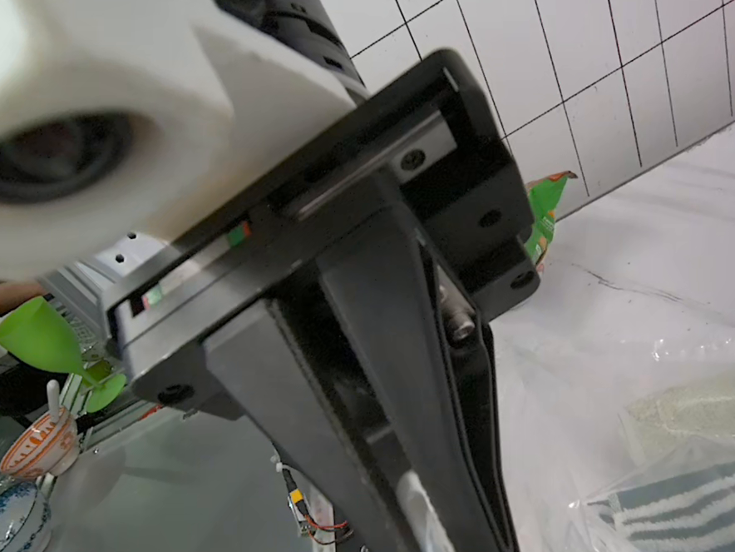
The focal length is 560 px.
Looking at the surface at 145,201 and the surface at 453,13, what sits nearer the lens is the surface at 145,201.
Depth comparison of the surface at 295,403 and the surface at 579,156: the farther is the surface at 579,156.
Between the surface at 360,443 and the surface at 295,403, the distance is 16 mm.
